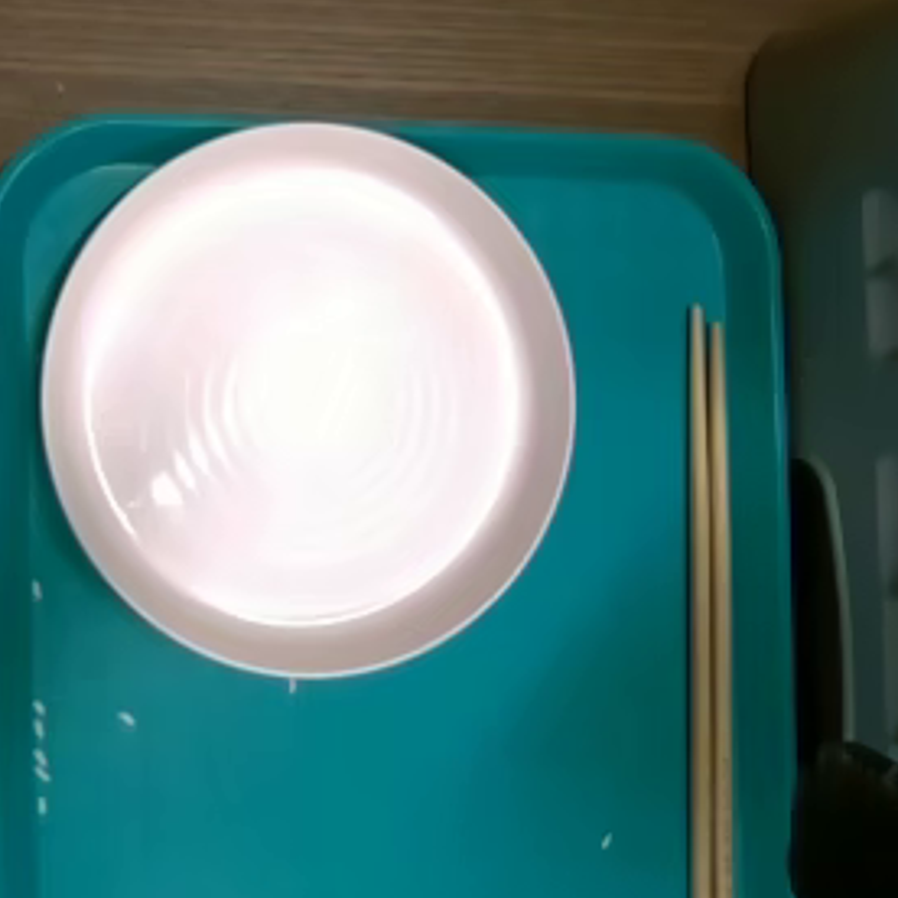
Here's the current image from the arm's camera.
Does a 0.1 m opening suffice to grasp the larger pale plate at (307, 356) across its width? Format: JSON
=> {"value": false}
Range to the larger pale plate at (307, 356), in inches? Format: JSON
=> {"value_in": 14.8}
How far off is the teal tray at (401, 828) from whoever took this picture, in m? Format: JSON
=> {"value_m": 0.383}
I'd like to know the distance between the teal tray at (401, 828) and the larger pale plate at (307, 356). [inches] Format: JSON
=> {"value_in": 6.9}
